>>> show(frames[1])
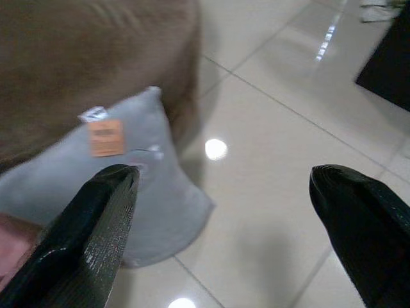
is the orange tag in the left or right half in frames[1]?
Left.
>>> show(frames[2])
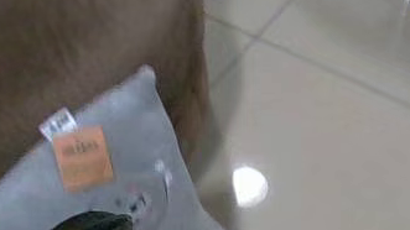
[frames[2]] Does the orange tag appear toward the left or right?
Left.
